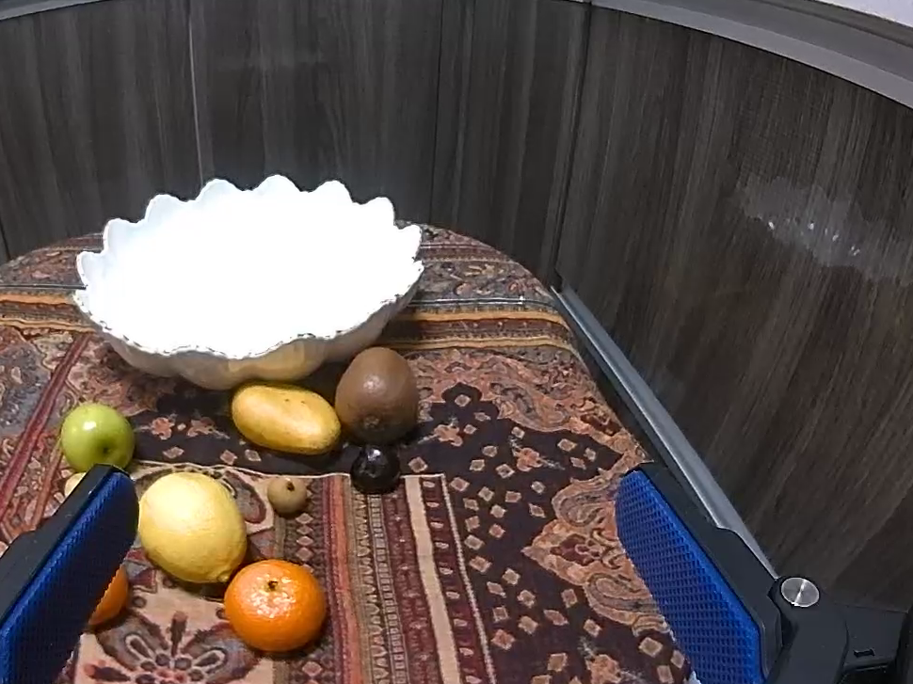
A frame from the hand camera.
Query: If the robot picked up the white bowl at (223, 289) and carried it over to the mango, would it move up or down in the image?
Result: Down.
Query: To get the white bowl at (223, 289) onto the green apple, is the required image direction down or up?
Result: Down.
Query: Would a robot that picked up the mango and carried it to the white bowl at (223, 289) need to move it farther from the camera or closer to the camera?
Result: Farther.
